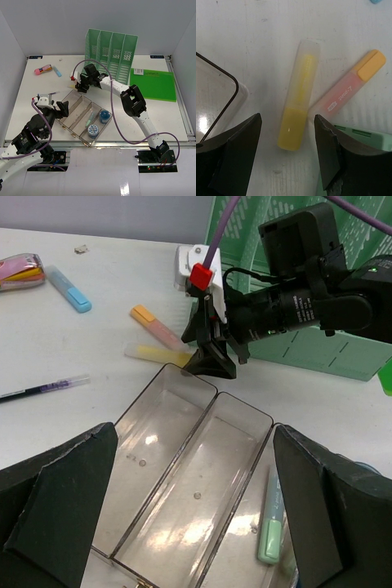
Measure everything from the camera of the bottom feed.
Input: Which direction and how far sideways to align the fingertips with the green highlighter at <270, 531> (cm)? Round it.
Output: About 8 centimetres right, I think.
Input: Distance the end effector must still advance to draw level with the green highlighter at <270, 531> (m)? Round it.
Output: 0.03 metres more.
